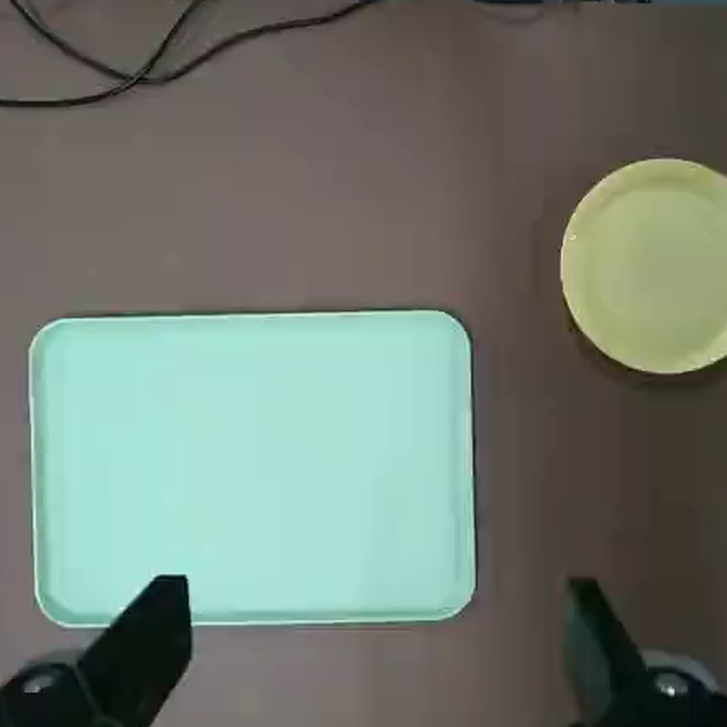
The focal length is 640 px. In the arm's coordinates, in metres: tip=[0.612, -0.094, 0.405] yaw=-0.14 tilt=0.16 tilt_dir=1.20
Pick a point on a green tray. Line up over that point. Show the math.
Green tray: pixel (278, 460)
Where the gripper would land: (397, 450)
Error right in the image ≈ -0.104 m
Error up in the image ≈ -0.007 m
Image right, in the arm's axes = (cos(yaw), sin(yaw)) = (cos(-0.14), sin(-0.14)) = (0.990, -0.140)
Image up, in the arm's axes = (-sin(yaw), cos(yaw)) = (0.140, 0.990)
Move = error right · image right + error up · image up = -0.104 · (0.990, -0.140) + (-0.007) · (0.140, 0.990) = (-0.104, 0.008) m
Goal = tip + move = (0.612, -0.094) + (-0.104, 0.008) = (0.508, -0.086) m
Length of the move = √((-0.104)² + 0.008²) = 0.104 m
Lined up before moving (within 0.02 m)? 0.104 ≥ 0.02, so no
